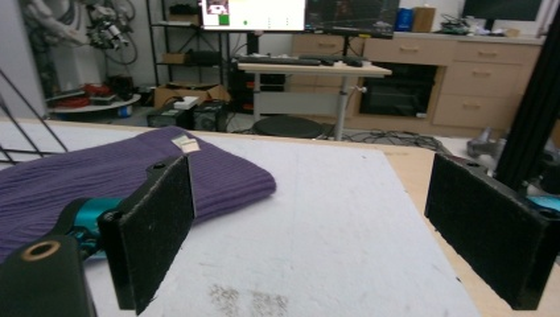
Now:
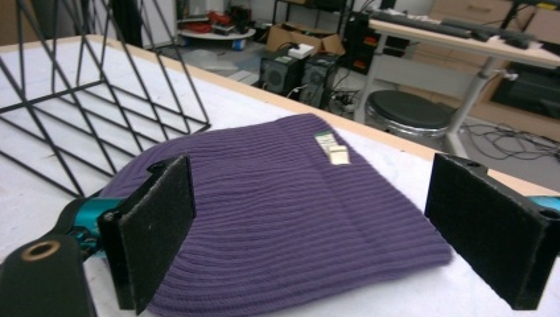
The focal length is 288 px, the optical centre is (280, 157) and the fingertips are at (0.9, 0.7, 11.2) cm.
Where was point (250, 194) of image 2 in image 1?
[104, 184]
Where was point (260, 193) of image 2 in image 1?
[114, 181]
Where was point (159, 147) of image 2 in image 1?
[5, 170]
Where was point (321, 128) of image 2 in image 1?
[178, 134]
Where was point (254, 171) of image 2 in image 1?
[109, 169]
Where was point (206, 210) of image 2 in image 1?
[58, 201]
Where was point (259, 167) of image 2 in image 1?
[115, 166]
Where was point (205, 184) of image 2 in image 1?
[57, 184]
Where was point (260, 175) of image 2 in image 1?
[115, 170]
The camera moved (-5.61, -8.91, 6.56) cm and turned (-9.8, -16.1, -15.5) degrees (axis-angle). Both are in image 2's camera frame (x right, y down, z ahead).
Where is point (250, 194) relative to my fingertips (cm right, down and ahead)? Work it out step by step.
Same point in image 1: (104, 184)
Lens distortion: small
With the camera's turn undone = (104, 184) rotated by (9.8, 16.1, 15.5) degrees = (205, 102)
Disparity in y = 102 - 194 = -92 px
Pixels from centre = 102 - 157 = -55 px
Depth = (focal length * move down - pixels from centre * move ahead) / disparity = (288 * (-8.91) - (-55) * 6.56) / (-92) = (-2566.08 - (-360.8)) / (-92) = -2205.28 / (-92) = 24.0 cm
Right of the camera = (x - centre x) * depth / focal length = (250 - 280) * 24.0 / 288 = -2.5 cm
Down from the camera = (y - centre y) * depth / focal length = (194 - 157) * 24.0 / 288 = 3.1 cm
Offset = (right, down, depth) - fingertips = (-2.5, 3.1, 24.0) - (0.9, 0.7, 11.2) = (-3.4, 2.4, 12.8) cm
Is that point where the fingertips would close? no
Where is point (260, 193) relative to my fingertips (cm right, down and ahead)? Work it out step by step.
Same point in image 1: (114, 181)
Lens distortion: small
With the camera's turn undone = (114, 181) rotated by (9.8, 16.1, 15.5) degrees = (213, 101)
Disparity in y = 101 - 193 = -92 px
Pixels from centre = 101 - 157 = -56 px
Depth = (focal length * move down - pixels from centre * move ahead) / disparity = (288 * (-8.91) - (-56) * 6.56) / (-92) = (-2566.08 - (-367.36)) / (-92) = -2198.72 / (-92) = 23.9 cm
Right of the camera = (x - centre x) * depth / focal length = (260 - 280) * 23.9 / 288 = -1.7 cm
Down from the camera = (y - centre y) * depth / focal length = (193 - 157) * 23.9 / 288 = 3.0 cm
Offset = (right, down, depth) - fingertips = (-1.7, 3.0, 23.9) - (0.9, 0.7, 11.2) = (-2.6, 2.3, 12.7) cm
Is that point where the fingertips would close? no
